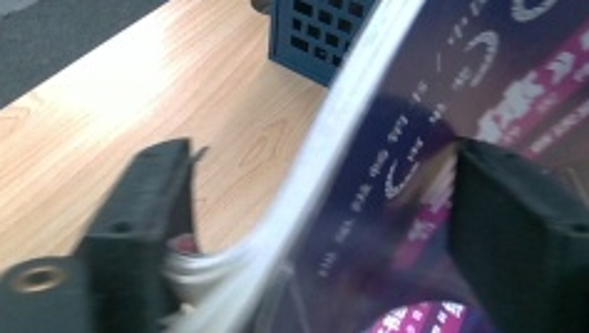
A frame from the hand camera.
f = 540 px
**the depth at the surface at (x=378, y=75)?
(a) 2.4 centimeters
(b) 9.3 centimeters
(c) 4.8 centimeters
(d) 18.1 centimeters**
b

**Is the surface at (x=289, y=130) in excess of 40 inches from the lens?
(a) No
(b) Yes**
a

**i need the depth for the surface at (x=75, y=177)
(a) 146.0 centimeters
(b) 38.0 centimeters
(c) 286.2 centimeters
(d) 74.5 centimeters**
b

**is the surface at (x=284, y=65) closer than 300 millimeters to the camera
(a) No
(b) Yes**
a

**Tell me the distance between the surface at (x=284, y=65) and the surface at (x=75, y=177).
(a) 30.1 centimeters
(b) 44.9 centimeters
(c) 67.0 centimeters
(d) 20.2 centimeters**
d

